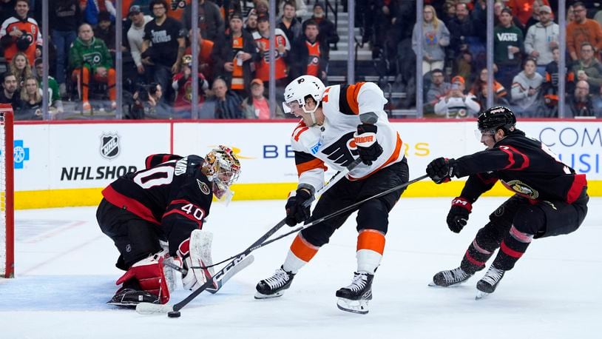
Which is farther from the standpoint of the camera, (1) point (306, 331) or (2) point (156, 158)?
(2) point (156, 158)

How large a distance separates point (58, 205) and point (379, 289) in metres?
6.97

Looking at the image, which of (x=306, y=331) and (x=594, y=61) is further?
(x=594, y=61)

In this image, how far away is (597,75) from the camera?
61.1 feet

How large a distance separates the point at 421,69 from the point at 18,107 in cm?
428

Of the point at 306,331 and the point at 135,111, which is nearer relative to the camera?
the point at 306,331

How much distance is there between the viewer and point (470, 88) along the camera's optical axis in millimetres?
18281

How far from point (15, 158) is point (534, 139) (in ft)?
23.9

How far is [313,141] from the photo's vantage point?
8031mm

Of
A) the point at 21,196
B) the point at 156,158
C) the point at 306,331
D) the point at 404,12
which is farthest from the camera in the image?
the point at 404,12

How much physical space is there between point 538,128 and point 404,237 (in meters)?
5.23

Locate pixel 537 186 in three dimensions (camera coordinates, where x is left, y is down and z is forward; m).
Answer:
(-1.05, 0.08, 8.15)

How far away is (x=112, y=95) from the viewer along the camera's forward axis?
54.6 feet

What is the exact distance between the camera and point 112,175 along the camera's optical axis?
15.5 metres

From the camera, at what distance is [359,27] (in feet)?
57.9

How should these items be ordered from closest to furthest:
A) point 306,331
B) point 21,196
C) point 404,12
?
point 306,331 → point 21,196 → point 404,12

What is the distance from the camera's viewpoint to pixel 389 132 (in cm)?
805

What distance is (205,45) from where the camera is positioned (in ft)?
56.5

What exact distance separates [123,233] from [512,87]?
10746mm

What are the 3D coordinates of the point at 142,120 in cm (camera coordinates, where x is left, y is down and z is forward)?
(137, -43, 1581)

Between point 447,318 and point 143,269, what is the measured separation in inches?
54.3

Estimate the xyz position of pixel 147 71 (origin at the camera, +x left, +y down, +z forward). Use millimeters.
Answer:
(1422, -908, 16937)

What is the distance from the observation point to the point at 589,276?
9.41 meters
